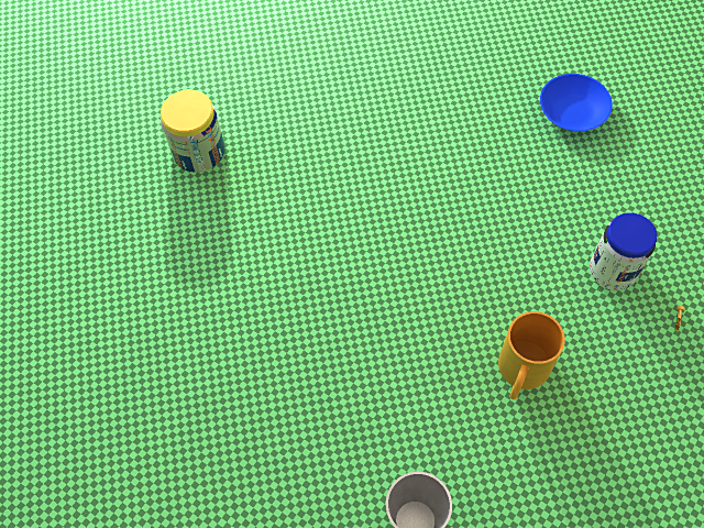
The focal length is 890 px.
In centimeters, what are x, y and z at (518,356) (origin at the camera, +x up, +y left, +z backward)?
(-12.2, -21.9, -117.4)

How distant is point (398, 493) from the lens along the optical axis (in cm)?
113.4

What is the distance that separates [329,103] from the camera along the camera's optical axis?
4.895ft

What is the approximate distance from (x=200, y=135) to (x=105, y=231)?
216 mm

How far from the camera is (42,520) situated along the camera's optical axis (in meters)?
1.188

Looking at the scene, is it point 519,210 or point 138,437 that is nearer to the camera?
point 138,437

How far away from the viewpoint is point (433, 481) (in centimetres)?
110.7

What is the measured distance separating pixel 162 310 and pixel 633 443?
69.6 centimetres

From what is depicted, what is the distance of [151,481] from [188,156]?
49.8cm

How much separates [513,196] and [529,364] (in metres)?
0.329

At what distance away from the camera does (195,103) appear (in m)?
1.359

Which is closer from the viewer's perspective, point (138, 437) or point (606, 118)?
point (138, 437)

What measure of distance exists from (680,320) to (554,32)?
1.839 ft

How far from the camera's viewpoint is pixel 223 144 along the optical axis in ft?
4.716

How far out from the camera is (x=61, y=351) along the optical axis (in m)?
1.298

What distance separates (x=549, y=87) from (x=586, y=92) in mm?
64

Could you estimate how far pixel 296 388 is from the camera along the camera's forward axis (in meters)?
1.266

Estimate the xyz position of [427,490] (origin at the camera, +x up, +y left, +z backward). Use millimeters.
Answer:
(-289, -96, -1141)

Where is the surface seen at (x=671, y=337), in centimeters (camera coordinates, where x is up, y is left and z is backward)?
(-10.5, -45.9, -129.0)

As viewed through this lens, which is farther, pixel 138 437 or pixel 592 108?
pixel 592 108

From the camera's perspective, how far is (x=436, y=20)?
157.0 cm
